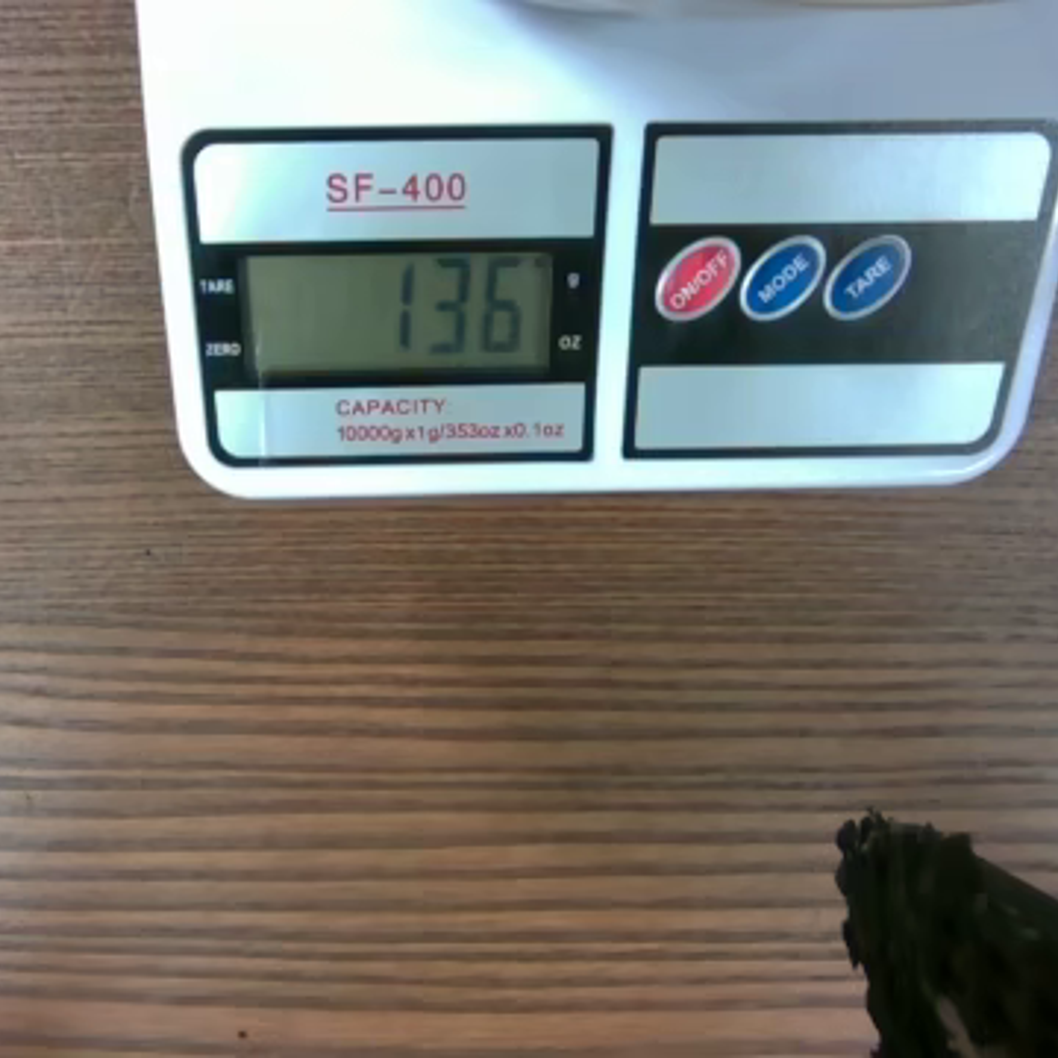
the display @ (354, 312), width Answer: About 2 cm across.
